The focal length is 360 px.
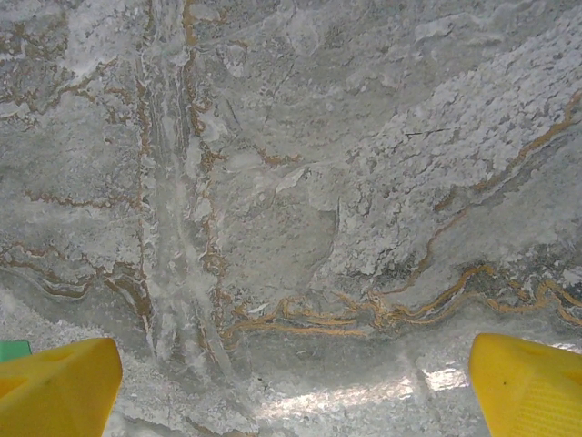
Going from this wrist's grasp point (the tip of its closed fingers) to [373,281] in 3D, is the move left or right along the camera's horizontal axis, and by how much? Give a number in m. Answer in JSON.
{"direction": "right", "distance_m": 0.031}

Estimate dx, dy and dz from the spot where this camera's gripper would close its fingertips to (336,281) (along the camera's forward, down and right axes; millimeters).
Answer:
(50, -10, 17)

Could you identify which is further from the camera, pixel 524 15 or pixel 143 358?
pixel 143 358

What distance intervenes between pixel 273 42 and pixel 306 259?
0.086 meters

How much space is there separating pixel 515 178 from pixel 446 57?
1.84 inches

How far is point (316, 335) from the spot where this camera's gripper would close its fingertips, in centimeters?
5.9

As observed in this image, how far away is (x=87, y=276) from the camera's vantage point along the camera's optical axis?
18.4 centimetres

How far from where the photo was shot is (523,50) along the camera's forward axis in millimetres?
112

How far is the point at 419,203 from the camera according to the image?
0.129m

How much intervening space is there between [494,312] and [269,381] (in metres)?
0.099

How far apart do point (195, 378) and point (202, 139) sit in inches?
4.52

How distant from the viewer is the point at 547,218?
0.117 meters

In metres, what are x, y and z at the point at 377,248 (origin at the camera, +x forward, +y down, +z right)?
(0.136, 0.012, 0.033)

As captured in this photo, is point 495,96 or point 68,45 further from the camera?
point 68,45

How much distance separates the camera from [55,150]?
0.177m

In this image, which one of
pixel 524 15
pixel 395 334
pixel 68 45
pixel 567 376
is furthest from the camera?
pixel 68 45

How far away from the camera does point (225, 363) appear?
0.167 metres

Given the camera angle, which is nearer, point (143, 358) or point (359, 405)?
point (359, 405)

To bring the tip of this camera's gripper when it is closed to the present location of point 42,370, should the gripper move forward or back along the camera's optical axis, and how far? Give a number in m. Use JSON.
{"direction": "back", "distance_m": 0.021}

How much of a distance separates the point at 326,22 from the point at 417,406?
15.2 cm

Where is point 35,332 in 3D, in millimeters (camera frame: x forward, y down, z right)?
(205, 66, -150)

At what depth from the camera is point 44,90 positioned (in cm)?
17.3

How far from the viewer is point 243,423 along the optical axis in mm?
170

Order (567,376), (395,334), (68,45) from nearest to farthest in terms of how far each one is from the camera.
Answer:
(567,376) → (395,334) → (68,45)

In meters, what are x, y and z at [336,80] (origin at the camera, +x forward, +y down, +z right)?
(0.130, -0.051, 0.016)

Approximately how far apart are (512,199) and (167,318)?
0.156m

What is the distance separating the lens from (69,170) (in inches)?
6.94
